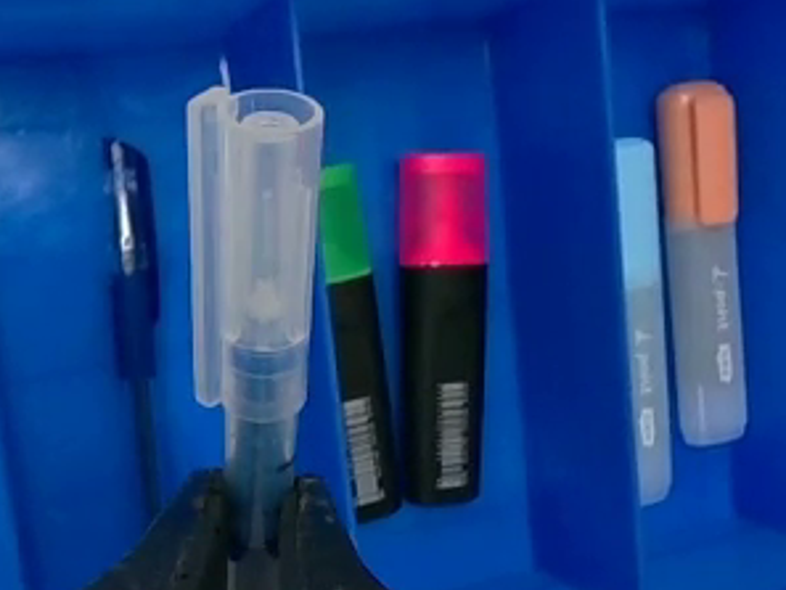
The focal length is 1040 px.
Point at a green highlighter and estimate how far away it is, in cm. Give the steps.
Pixel: (353, 332)
Endpoints: (335, 166), (378, 518)
Apparent span = sqrt((378 - 335)^2 + (518 - 166)^2) = 355 px
True span ≈ 10.4 cm
Distance = focal length * true span / apparent span = 1040 * 10.4 / 355 = 30.5 cm
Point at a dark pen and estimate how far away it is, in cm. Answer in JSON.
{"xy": [133, 265], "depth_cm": 28.5}
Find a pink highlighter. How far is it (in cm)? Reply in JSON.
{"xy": [437, 321], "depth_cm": 30.4}
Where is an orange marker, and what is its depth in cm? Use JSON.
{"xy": [702, 252], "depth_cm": 33.1}
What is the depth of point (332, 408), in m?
0.26
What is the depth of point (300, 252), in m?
0.12
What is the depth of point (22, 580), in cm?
21.6
